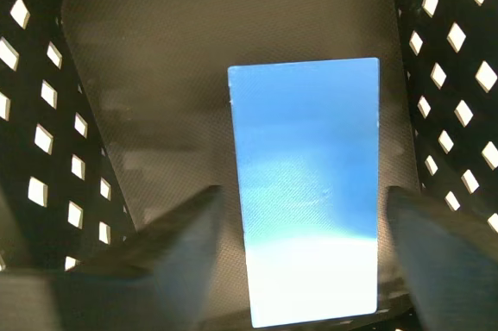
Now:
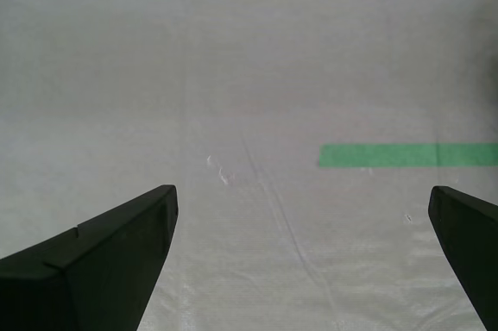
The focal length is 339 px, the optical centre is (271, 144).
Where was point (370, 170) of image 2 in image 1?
out of view
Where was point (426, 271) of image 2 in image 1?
out of view
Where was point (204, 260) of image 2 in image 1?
out of view
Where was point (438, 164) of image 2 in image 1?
out of view
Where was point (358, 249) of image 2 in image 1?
out of view
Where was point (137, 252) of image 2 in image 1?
on the gripper
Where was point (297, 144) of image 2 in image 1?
out of view
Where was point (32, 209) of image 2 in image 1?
out of view
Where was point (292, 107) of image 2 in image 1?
out of view
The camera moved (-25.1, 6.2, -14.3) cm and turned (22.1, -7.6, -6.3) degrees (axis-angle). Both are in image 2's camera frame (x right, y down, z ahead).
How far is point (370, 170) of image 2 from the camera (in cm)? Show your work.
Match in image 1: out of view, so can't triangulate
Estimated depth ~ 26.9 cm
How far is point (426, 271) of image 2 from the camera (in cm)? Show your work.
Match in image 1: out of view, so can't triangulate
Estimated depth ~ 25.6 cm
